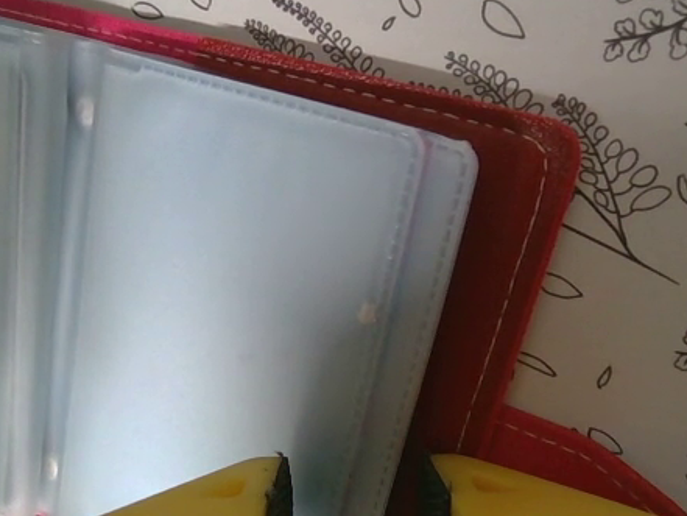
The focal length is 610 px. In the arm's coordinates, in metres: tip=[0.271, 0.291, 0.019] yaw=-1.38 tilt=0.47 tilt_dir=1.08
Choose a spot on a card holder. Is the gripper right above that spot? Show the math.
Card holder: at (175, 273)
Spot straight below the gripper: (358, 482)
Error right in the picture ≈ -0.028 m
Error up in the picture ≈ 0.032 m
Picture right, in the arm's axes = (cos(yaw), sin(yaw)) = (cos(-1.38), sin(-1.38)) = (0.190, -0.982)
Picture up, in the arm's axes = (-sin(yaw), cos(yaw)) = (0.982, 0.190)
Move = error right * picture right + error up * picture up = -0.028 * (0.190, -0.982) + 0.032 * (0.982, 0.190) = (0.026, 0.034) m
Goal = tip + move = (0.271, 0.291) + (0.026, 0.034) = (0.297, 0.325) m
Length of the move = sqrt(0.026^2 + 0.034^2) = 0.043 m
Lined up (within 0.02 m)? 0.043 >= 0.02, so no
